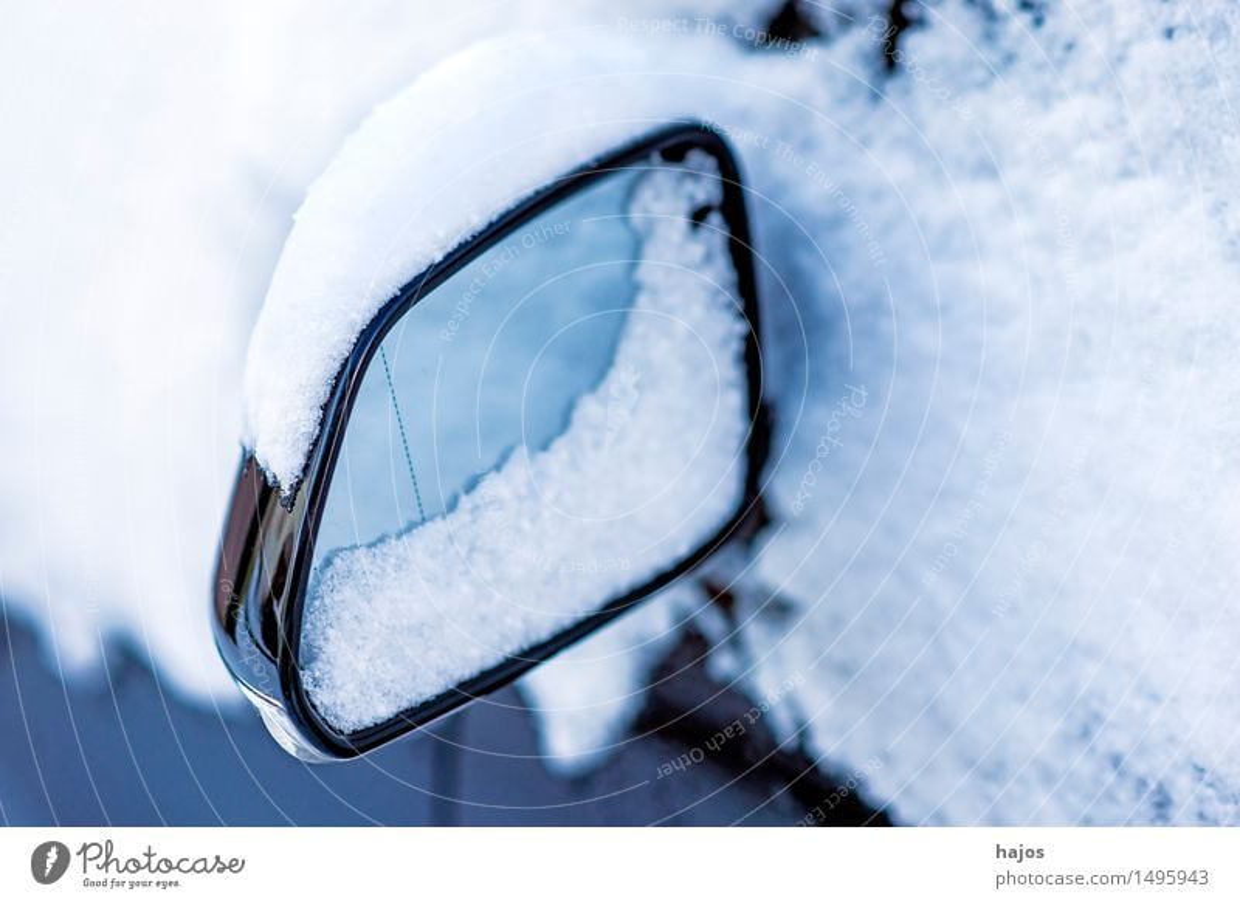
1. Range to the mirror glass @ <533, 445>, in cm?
Approximately 36.4 cm
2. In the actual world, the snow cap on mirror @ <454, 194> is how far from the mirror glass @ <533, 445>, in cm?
Approximately 7.4 cm
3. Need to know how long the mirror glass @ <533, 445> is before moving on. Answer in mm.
Approximately 190 mm
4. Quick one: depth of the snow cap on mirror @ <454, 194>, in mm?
Approximately 349 mm
